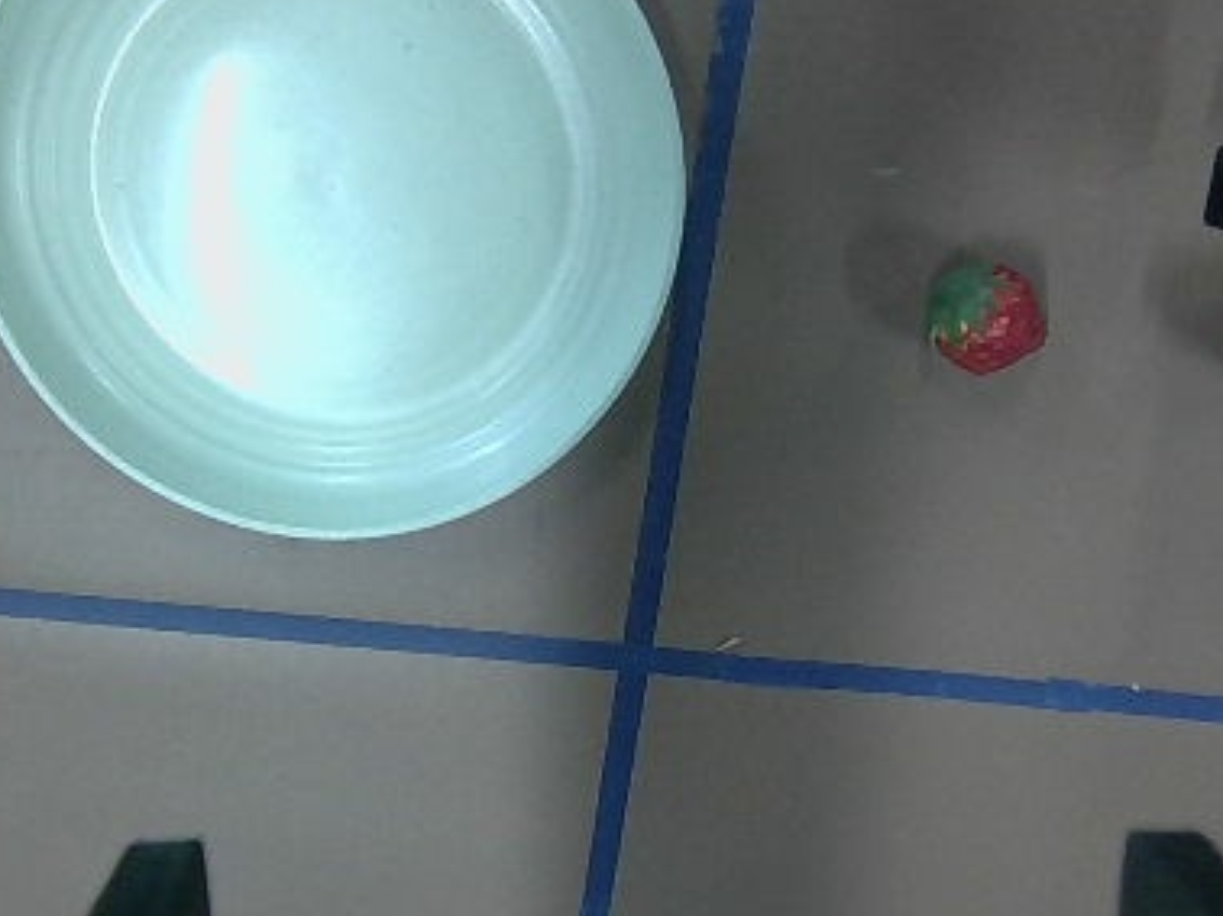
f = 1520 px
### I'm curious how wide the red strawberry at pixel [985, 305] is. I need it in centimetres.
The red strawberry at pixel [985, 305]: about 3.1 centimetres.

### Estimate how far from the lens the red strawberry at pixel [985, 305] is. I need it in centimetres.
Maybe 42.5 centimetres.

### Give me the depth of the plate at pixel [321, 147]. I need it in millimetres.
It's 424 millimetres away.

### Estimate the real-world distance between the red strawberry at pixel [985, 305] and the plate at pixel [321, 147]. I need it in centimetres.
I'd say 19.1 centimetres.

